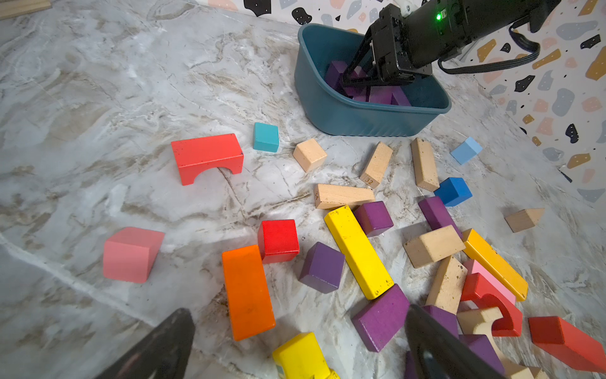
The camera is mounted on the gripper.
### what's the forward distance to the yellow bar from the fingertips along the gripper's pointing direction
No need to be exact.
11 centimetres

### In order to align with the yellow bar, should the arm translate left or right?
right

